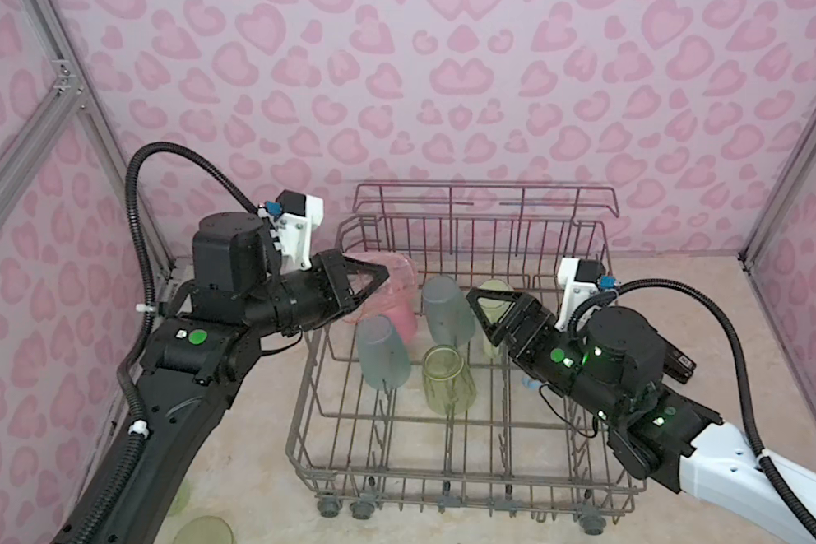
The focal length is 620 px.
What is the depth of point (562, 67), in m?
0.971
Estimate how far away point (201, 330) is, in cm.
53.2
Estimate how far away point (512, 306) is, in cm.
66.1
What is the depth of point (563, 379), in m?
0.646
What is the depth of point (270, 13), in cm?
90.3
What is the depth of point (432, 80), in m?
0.985
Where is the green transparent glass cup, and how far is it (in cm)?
(450, 390), 99.5 cm
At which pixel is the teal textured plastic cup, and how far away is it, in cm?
(450, 318), 101.1 cm
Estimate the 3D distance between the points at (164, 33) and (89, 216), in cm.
32.4
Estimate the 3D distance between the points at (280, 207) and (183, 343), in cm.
20.0
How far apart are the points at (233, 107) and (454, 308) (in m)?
0.490
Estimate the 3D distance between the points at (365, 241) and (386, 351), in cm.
27.5
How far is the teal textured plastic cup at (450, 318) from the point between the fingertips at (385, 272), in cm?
31.1
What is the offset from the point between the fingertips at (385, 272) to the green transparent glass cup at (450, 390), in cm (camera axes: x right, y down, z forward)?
8.6, 17.3, 27.6
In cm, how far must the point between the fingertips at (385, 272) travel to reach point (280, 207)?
14.0
